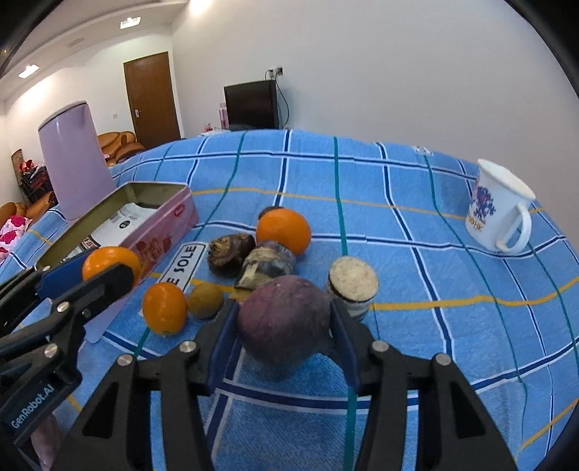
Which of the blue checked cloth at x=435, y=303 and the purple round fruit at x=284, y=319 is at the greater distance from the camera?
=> blue checked cloth
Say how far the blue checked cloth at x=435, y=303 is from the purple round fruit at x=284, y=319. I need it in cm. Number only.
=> 13.9
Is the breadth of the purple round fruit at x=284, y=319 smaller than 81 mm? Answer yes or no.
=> Yes.
